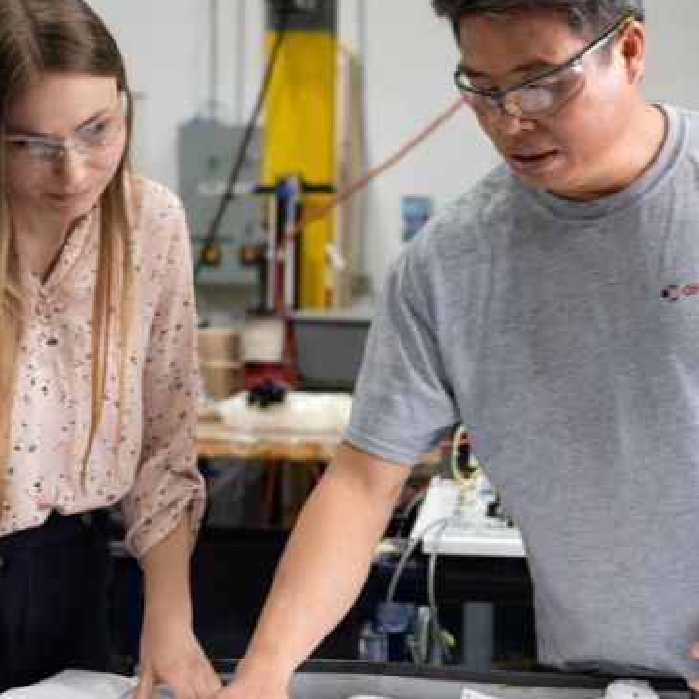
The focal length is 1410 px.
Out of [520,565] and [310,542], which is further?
[520,565]

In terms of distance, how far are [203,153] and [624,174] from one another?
4671mm

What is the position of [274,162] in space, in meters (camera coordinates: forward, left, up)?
(4.38, 0.23, 0.58)

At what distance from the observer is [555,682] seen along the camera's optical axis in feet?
3.48

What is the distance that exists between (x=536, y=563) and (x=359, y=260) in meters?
4.83

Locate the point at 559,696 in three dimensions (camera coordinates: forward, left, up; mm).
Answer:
(1042, -154, -255)

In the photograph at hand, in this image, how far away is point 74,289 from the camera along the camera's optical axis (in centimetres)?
113

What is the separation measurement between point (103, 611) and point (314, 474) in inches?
76.4

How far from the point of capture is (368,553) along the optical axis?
1107 millimetres

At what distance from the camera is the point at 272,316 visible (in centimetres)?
372

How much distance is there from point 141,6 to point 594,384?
5.15m

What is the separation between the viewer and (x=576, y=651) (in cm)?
108

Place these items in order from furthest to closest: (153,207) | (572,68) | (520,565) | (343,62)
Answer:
(343,62)
(520,565)
(153,207)
(572,68)

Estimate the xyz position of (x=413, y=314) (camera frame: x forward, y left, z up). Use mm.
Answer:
(1112, -50, 27)

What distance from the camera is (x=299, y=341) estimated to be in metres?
3.17

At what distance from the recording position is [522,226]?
1.08 meters

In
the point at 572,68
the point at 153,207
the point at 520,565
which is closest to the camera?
the point at 572,68

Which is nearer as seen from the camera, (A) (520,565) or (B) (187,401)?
(B) (187,401)

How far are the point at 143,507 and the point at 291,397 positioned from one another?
198 cm

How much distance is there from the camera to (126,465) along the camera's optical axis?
3.86 ft

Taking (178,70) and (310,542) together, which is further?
(178,70)

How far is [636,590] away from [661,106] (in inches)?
14.6

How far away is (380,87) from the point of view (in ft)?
19.3
